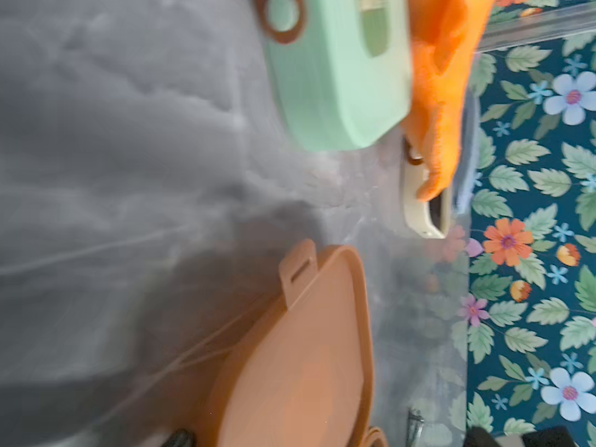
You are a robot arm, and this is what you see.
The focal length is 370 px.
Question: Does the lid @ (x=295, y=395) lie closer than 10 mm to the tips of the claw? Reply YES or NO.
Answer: NO

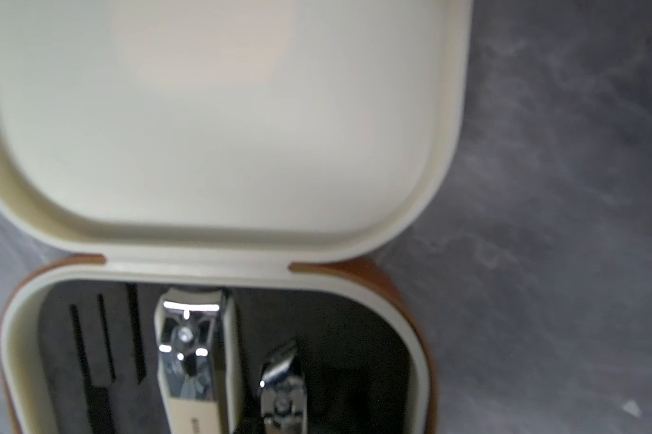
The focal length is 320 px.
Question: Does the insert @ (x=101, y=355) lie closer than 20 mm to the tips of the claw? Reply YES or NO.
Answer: NO

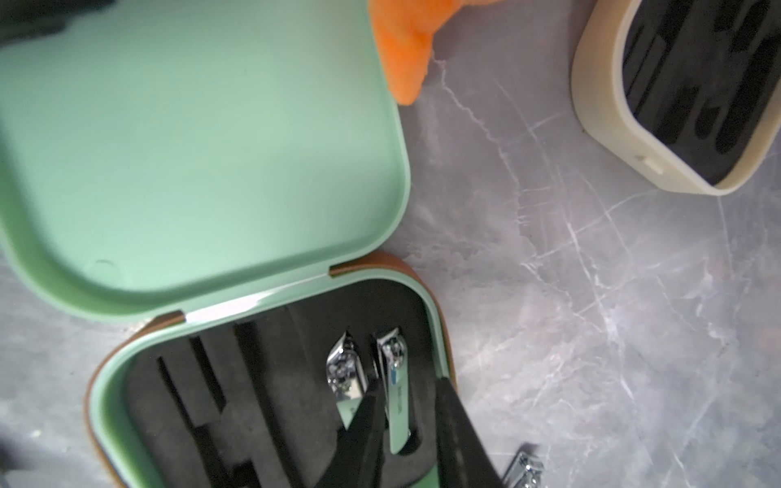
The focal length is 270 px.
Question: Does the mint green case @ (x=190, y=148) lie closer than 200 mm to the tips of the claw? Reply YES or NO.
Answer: YES

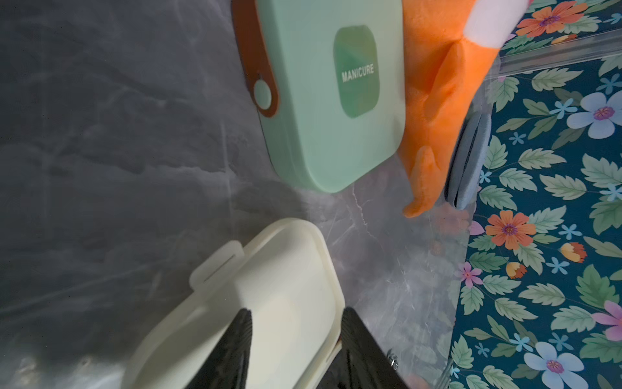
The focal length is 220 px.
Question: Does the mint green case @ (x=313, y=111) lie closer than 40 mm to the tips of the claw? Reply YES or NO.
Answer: NO

